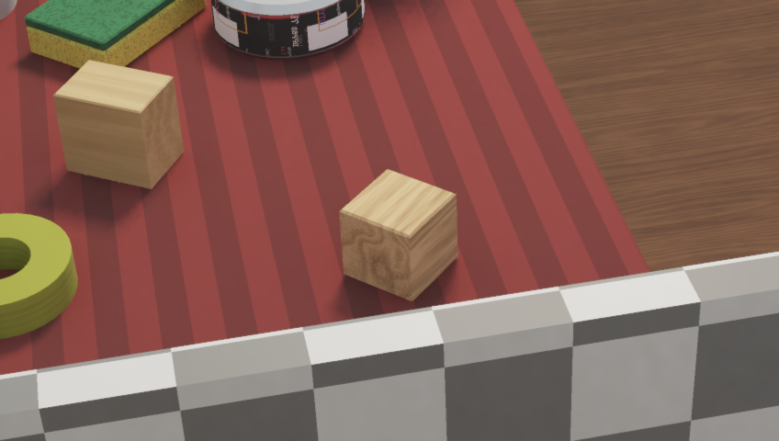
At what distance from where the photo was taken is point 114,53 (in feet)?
3.13

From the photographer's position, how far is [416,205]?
0.79 meters

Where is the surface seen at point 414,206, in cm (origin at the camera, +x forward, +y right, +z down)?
(79.1, 1.1, -0.6)

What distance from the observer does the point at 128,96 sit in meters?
0.86

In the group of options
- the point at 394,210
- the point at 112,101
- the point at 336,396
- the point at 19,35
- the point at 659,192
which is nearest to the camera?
the point at 336,396

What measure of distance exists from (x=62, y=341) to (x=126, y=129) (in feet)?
0.40

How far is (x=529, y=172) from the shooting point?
0.87 m

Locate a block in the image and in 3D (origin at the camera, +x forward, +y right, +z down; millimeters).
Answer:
(119, 123), at (856, -131, -47)

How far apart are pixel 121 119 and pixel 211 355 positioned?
0.27 m

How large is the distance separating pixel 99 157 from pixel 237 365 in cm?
30.0

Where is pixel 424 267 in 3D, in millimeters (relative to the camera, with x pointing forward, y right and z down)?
(796, 16, 21)

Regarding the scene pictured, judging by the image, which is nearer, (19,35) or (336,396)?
(336,396)

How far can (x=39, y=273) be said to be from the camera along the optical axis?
795 millimetres

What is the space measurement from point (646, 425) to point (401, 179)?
0.20 meters

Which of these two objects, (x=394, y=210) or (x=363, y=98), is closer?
(x=394, y=210)

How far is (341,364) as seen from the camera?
0.60m

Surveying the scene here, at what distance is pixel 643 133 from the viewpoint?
2048 millimetres

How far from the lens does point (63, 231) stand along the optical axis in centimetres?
82.0
